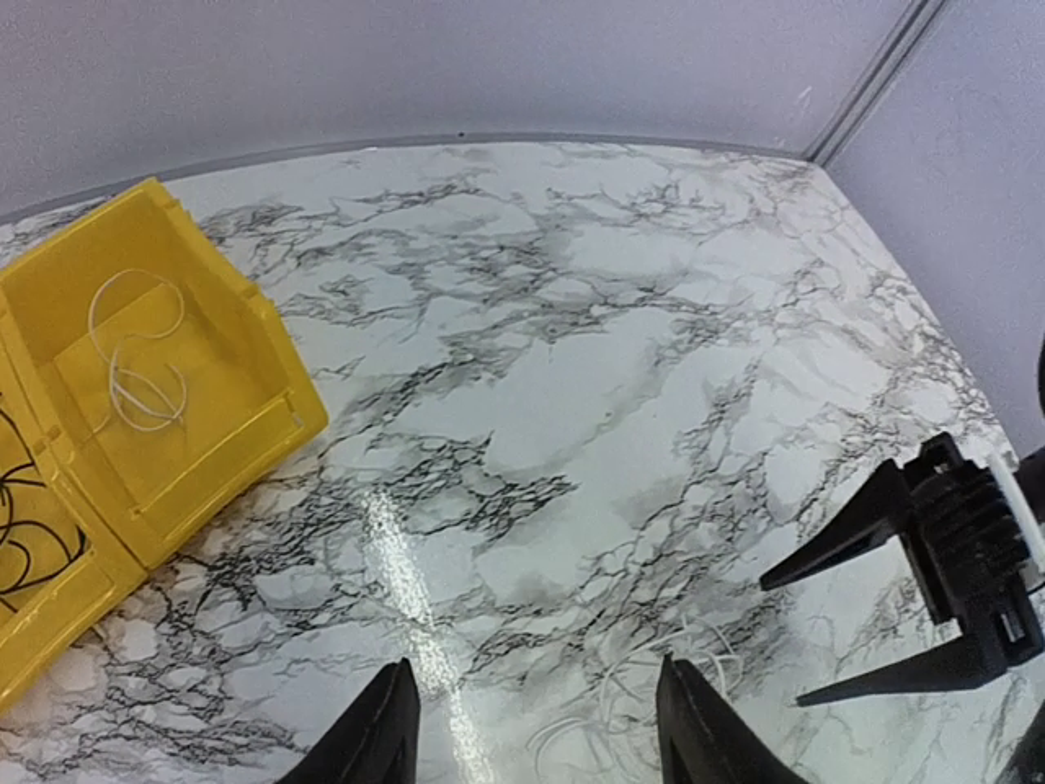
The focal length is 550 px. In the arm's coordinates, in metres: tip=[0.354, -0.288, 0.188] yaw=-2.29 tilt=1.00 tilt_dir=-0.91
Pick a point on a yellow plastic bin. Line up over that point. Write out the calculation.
Yellow plastic bin: at (157, 244)
Where the gripper would land: (433, 695)
Offset right in the image ≈ -0.200 m
Offset up in the image ≈ 0.225 m
Image right, in the arm's axes = (cos(yaw), sin(yaw)) = (cos(-2.29), sin(-2.29)) = (-0.659, -0.752)
Image up, in the arm's axes = (-sin(yaw), cos(yaw)) = (0.752, -0.659)
Move = offset right · image right + offset up · image up = -0.200 · (-0.659, -0.752) + 0.225 · (0.752, -0.659) = (0.301, 0.002) m
Target = tip + move = (0.354, -0.288) + (0.301, 0.002) = (0.655, -0.286) m
Distance to move = √(0.301² + 0.002²) = 0.301 m
Lined up before moving (within 0.02 m)? 0.301 ≥ 0.02, so no
